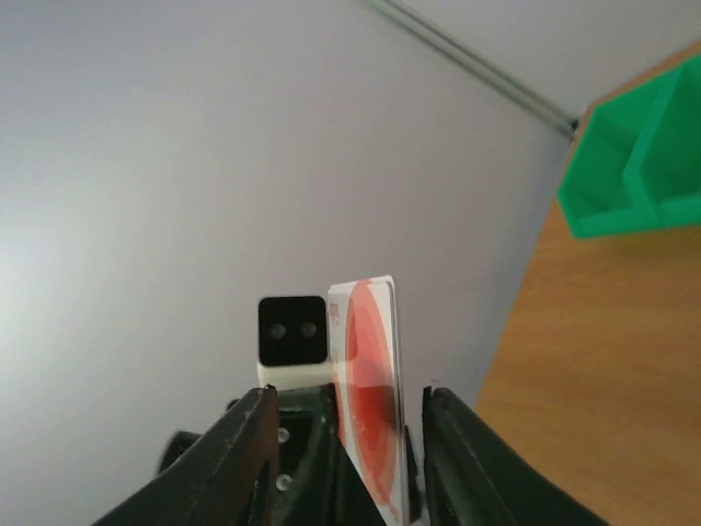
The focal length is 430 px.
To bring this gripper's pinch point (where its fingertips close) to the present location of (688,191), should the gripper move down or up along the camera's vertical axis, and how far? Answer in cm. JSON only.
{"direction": "up", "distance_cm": 10.7}

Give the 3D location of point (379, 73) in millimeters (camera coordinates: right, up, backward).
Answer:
(57, 331, -763)

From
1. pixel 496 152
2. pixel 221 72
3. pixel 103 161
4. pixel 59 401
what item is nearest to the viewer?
pixel 59 401

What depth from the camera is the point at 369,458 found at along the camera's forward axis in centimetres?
11.2

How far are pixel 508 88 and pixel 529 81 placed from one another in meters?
0.038

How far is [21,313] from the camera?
1.927ft

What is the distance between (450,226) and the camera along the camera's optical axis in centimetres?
75.5

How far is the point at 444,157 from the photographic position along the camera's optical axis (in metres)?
0.770

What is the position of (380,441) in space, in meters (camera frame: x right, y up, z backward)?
(0.008, -0.045, -0.106)

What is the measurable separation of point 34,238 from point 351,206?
18.37 inches

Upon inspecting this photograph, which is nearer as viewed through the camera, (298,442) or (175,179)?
(298,442)

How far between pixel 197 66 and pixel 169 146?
14.2cm

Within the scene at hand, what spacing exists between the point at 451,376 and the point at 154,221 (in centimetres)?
53.2

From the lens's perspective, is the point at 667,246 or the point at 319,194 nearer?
the point at 667,246

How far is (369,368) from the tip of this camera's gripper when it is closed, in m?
0.020

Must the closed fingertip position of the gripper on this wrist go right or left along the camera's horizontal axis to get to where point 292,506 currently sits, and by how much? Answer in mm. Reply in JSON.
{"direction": "left", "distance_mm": 22}

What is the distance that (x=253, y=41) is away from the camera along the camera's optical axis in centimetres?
71.6

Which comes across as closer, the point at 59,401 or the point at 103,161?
the point at 59,401

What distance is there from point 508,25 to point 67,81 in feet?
2.290

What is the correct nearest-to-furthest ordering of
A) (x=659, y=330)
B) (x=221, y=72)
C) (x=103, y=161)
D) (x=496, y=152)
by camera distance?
1. (x=659, y=330)
2. (x=103, y=161)
3. (x=221, y=72)
4. (x=496, y=152)

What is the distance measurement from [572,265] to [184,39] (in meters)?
0.686

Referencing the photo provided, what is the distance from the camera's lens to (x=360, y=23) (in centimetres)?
76.7

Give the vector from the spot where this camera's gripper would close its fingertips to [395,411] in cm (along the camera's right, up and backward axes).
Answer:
(1.0, 0.0, 0.0)

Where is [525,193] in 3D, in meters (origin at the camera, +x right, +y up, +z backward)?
(0.330, 0.123, -0.797)

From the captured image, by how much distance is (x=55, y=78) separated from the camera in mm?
635

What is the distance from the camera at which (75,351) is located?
599 mm

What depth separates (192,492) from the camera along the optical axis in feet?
0.183
